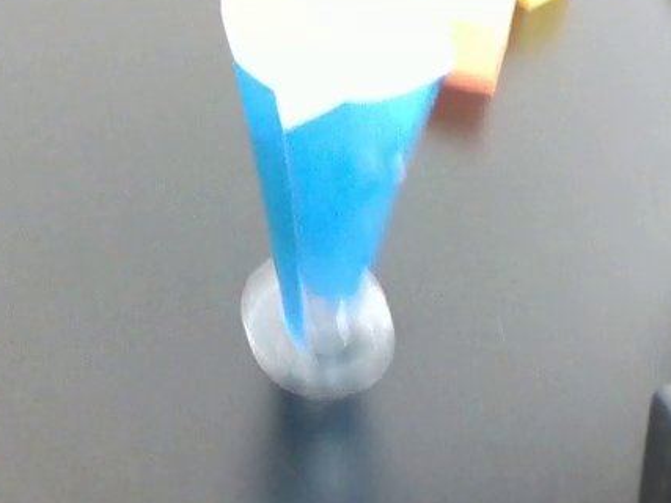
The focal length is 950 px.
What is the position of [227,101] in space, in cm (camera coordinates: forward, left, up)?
(42.2, 4.8, 6.7)

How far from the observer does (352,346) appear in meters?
0.337

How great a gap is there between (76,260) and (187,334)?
0.055m

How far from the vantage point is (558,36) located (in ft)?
1.545

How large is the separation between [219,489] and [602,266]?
6.73 inches

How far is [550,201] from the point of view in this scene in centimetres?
39.3

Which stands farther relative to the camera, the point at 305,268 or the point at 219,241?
the point at 219,241

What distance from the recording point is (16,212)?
0.371 meters

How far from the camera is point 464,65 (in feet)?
1.416

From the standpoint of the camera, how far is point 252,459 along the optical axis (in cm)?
30.8

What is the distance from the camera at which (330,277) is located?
297 mm

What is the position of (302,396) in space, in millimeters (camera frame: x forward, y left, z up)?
(324, 11, -49)

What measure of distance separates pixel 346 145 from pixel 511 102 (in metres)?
0.209

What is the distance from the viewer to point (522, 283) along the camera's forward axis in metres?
0.363

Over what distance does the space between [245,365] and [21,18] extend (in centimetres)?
22.4

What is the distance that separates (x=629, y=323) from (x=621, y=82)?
14.6 centimetres

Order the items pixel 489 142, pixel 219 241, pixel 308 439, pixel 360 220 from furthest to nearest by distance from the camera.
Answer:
1. pixel 489 142
2. pixel 219 241
3. pixel 308 439
4. pixel 360 220

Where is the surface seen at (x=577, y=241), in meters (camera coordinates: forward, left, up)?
(0.380, -0.097, 0.004)

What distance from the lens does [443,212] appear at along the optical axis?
38.5 centimetres

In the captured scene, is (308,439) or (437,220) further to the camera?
(437,220)

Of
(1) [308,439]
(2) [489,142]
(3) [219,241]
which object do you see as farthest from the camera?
(2) [489,142]

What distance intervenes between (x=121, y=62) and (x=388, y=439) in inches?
8.74

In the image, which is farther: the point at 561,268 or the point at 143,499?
the point at 561,268
